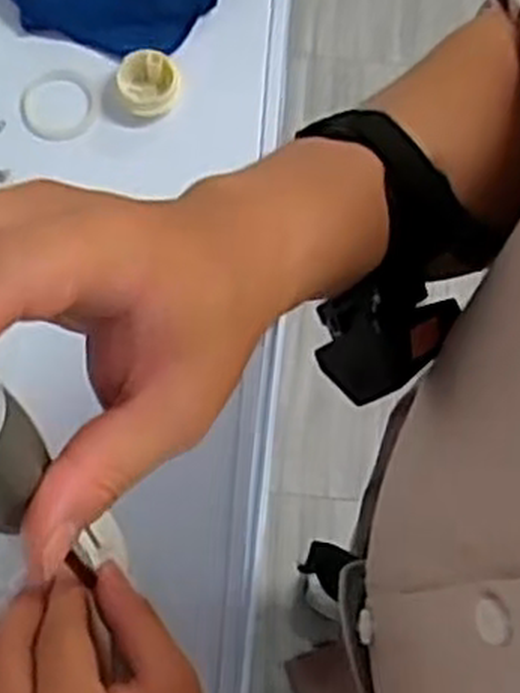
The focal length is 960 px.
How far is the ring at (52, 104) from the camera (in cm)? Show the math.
Opposite edges: (19, 108), (94, 108)
Actual size ≈ 5.4 cm
Size in the image = 94 − 19 = 75 px
Distance = focal length × actual size / size in the image = 960 × 5.4 / 75 = 69.1 cm
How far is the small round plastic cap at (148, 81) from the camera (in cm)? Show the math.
Opposite edges: (147, 49), (147, 121)
Actual size ≈ 5.1 cm
Size in the image = 121 − 49 = 72 px
Distance = focal length × actual size / size in the image = 960 × 5.1 / 72 = 68.0 cm
